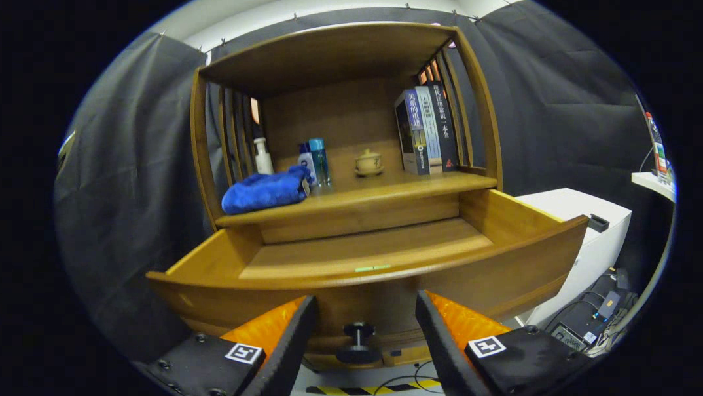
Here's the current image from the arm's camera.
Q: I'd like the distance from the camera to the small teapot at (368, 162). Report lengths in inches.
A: 23.0 inches, roughly.
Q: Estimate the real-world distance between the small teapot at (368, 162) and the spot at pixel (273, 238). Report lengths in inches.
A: Straight line: 13.6 inches.
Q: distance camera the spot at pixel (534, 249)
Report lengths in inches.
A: Close to 5.1 inches.
